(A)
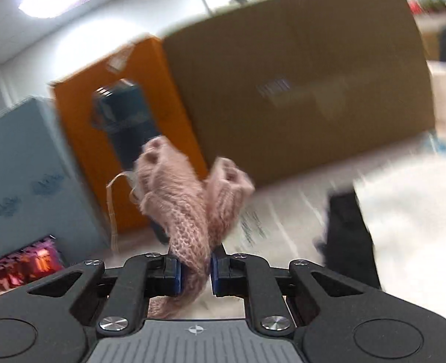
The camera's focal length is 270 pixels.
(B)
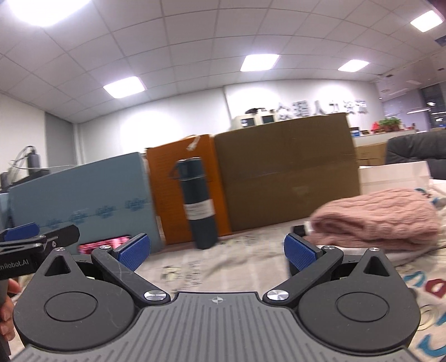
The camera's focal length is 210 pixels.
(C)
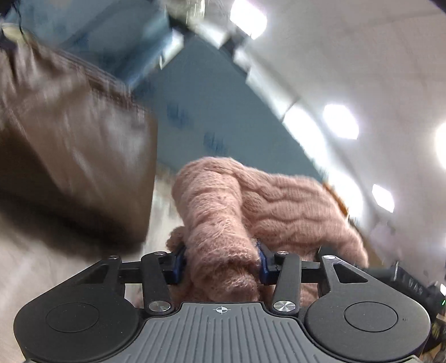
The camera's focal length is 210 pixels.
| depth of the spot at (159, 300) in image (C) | 62 millimetres. |
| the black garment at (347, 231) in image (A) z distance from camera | 229 millimetres. |
